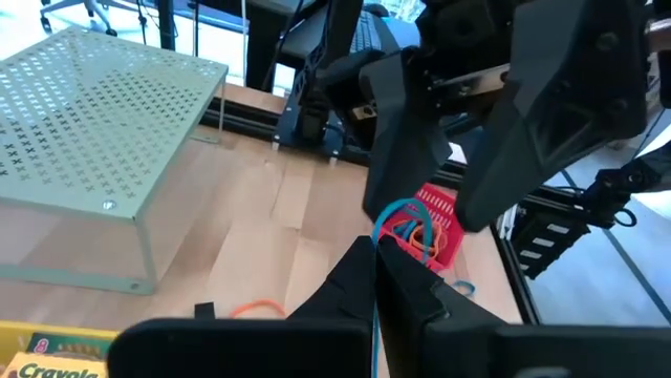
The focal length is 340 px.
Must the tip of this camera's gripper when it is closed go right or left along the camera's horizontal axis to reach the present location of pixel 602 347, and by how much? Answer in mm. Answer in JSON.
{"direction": "right", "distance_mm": 18}

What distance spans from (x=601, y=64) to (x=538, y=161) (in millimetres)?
36

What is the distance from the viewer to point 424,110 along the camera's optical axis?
0.16 meters

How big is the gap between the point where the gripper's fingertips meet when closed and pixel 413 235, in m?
0.38

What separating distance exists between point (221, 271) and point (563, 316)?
1.65m

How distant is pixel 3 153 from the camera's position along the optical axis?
265mm

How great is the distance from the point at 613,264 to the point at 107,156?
2.40 meters

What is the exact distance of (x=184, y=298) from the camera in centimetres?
35.9

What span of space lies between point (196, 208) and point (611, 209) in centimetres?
71.9

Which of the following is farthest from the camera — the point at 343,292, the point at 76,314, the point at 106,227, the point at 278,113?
the point at 278,113

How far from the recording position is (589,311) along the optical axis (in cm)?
156.8

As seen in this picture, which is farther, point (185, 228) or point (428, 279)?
point (185, 228)

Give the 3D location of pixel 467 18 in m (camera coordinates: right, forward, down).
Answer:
(0.053, 0.140, -0.072)

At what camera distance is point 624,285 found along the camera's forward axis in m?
1.77

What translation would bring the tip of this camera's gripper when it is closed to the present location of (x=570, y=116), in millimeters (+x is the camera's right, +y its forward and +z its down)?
(68, 3, -45)

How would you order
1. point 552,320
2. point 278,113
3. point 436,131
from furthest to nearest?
1. point 552,320
2. point 278,113
3. point 436,131

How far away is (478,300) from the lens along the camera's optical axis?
45.8 centimetres

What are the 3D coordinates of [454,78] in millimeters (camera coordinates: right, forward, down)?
(54, 158, -54)

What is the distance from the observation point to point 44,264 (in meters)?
0.35

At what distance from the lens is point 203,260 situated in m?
0.40

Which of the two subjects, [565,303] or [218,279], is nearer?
[218,279]

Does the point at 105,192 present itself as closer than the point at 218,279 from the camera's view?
Yes

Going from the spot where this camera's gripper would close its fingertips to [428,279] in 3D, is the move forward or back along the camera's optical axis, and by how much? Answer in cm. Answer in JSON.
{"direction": "back", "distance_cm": 3.5}

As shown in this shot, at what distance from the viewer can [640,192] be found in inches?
22.38

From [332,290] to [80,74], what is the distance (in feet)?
1.40

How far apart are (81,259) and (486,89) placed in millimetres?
417

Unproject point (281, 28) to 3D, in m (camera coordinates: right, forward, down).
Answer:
(-0.138, 0.815, -0.395)
